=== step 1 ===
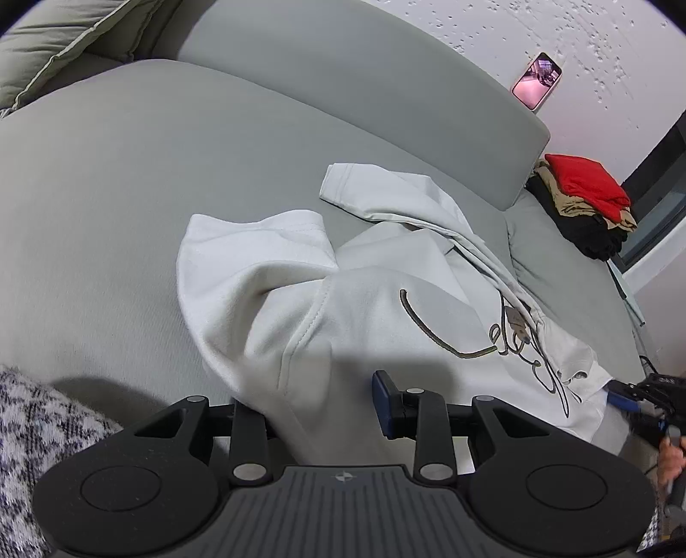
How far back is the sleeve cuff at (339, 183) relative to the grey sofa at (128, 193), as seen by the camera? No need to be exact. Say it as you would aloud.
Eleven centimetres
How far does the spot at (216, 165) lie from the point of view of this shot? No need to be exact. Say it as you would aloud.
Twenty-nine centimetres
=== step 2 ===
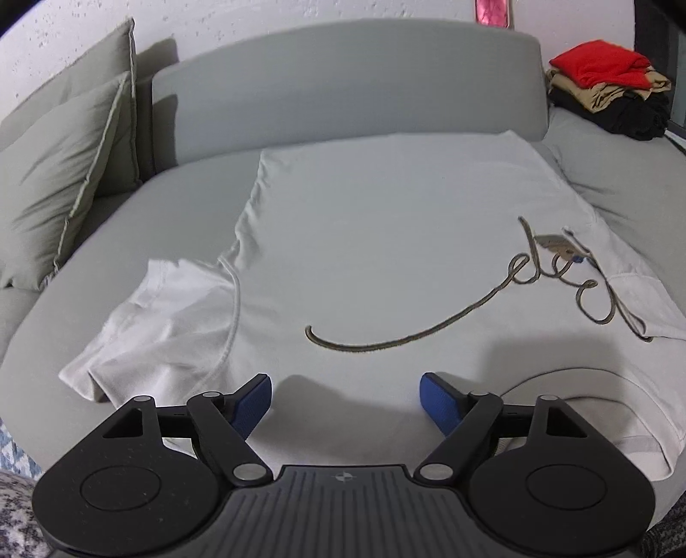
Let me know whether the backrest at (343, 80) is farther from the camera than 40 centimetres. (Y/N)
Y
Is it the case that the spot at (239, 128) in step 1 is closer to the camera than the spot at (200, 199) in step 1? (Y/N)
N
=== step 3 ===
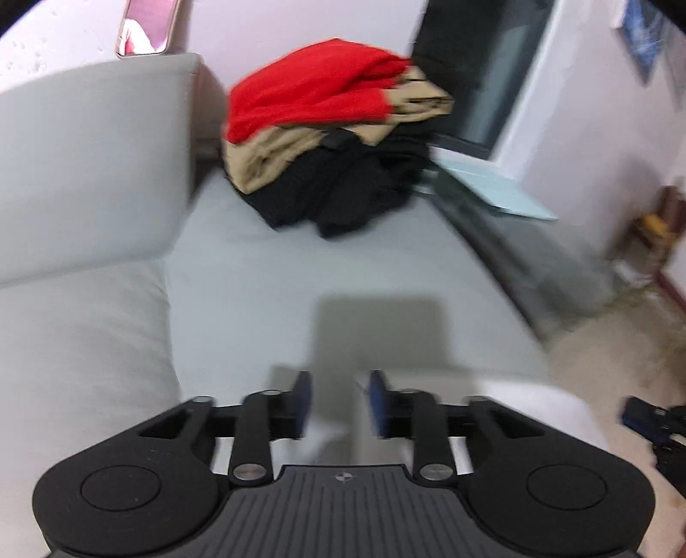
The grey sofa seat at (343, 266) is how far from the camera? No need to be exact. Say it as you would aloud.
Twenty-six centimetres
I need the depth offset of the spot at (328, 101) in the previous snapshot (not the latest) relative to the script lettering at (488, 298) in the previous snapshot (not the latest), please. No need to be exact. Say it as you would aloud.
Twenty-nine centimetres
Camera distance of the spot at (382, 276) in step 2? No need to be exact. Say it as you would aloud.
Twenty-four centimetres
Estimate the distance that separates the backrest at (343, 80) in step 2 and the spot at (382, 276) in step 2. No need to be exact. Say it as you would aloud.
Forty-four centimetres
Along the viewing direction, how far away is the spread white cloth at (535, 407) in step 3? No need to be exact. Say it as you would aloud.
Seventeen centimetres
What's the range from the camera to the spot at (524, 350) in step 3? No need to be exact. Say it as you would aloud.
Twenty-four centimetres
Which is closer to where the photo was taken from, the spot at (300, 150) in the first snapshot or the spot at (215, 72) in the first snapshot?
The spot at (300, 150) in the first snapshot
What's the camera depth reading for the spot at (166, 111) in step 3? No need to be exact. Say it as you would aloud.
Twenty-seven centimetres
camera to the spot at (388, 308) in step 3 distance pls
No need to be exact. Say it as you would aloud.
Twenty-three centimetres
